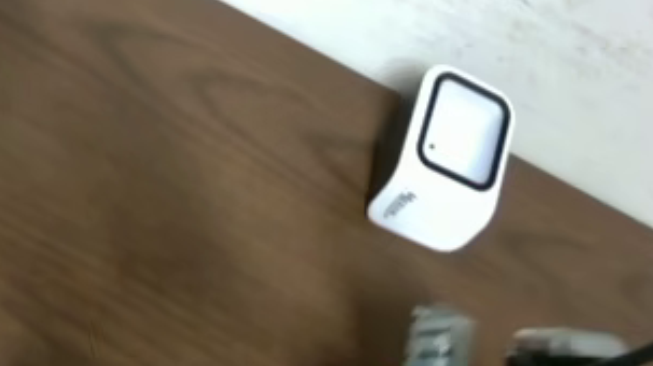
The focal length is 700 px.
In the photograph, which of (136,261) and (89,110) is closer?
(136,261)

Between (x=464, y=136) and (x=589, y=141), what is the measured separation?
18.1 centimetres

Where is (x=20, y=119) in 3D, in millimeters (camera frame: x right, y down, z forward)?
(-213, -44, 465)

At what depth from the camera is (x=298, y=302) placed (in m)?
0.51

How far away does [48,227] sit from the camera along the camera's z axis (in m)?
0.44

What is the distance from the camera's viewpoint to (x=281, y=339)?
1.588 feet

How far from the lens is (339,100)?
630mm

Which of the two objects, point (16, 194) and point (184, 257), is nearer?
point (16, 194)

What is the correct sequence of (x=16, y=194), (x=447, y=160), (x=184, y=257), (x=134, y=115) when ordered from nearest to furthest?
(x=16, y=194)
(x=184, y=257)
(x=134, y=115)
(x=447, y=160)

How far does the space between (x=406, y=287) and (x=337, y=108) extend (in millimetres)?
169

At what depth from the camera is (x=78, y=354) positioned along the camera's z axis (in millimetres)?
408

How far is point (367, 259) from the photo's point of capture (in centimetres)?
55.6

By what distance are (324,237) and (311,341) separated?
0.09 metres

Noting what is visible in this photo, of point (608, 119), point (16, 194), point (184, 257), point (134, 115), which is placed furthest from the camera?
point (608, 119)

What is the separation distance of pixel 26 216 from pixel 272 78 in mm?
251

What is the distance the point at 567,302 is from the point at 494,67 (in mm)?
216

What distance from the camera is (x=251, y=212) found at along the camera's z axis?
0.52 m

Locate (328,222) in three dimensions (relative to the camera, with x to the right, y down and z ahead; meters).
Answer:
(0.000, 0.031, 0.555)

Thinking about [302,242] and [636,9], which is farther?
[636,9]

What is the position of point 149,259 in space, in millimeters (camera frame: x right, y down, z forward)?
(-120, 52, 463)

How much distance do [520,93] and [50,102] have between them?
40.7cm

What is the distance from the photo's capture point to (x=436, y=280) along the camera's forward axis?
58.1 cm

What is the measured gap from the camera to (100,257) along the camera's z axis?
44.5 cm
